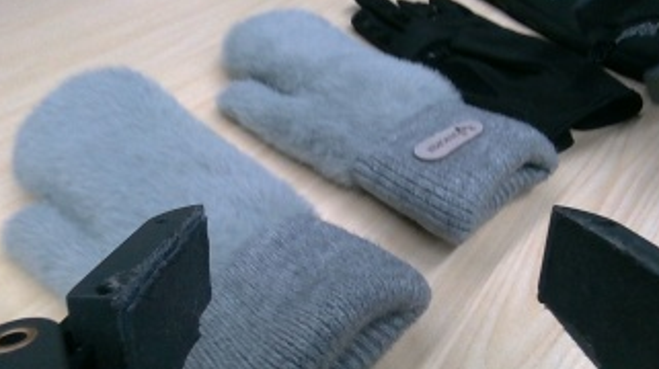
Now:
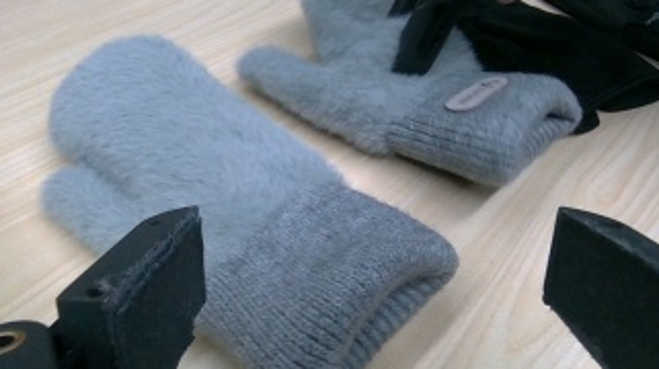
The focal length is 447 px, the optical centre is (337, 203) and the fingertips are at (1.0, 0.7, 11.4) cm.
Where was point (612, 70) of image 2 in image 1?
[584, 89]
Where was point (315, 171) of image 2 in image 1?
[283, 203]
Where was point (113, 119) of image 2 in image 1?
[78, 155]
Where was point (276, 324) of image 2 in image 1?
out of view
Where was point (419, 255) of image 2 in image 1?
[388, 290]
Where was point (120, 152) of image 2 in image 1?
[84, 189]
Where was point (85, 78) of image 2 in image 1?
[50, 113]
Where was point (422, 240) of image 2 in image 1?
[391, 274]
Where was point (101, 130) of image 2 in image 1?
[66, 166]
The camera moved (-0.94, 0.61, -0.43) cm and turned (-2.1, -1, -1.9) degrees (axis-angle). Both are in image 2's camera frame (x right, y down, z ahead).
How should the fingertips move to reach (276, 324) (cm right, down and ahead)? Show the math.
In image 1: out of view, so can't triangulate
Depth ≈ 13.8 cm
Right of the camera = (x - centre x) * depth / focal length = (276 - 337) * 13.8 / 447 = -1.9 cm
Down from the camera = (y - centre y) * depth / focal length = (324 - 203) * 13.8 / 447 = 3.7 cm
From the fingertips = (right, down, depth) - fingertips = (-1.9, 3.7, 13.8) - (1.0, 0.7, 11.4) = (-2.9, 3.0, 2.4) cm
Between the fingers? no
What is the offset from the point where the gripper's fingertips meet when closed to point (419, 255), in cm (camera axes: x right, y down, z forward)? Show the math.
In image 1: (388, 290)
Lens distortion: small
Without the rotation = (388, 290) rotated by (2.1, 1, 1.9) degrees = (393, 275)
Shift in x = 393 - 419 = -26 px
Pixels from centre = 393 - 337 = 56 px
Depth = (focal length * move right - pixels from centre * move ahead) / shift = (447 * (-0.94) - 56 * (-0.43)) / (-26) = (-420.18 - (-24.08)) / (-26) = -396.1 / (-26) = 15.2 cm
Right of the camera = (x - centre x) * depth / focal length = (419 - 337) * 15.2 / 447 = 2.8 cm
Down from the camera = (y - centre y) * depth / focal length = (255 - 203) * 15.2 / 447 = 1.8 cm
From the fingertips = (right, down, depth) - fingertips = (2.8, 1.8, 15.2) - (1.0, 0.7, 11.4) = (1.8, 1.1, 3.8) cm
Between the fingers? no
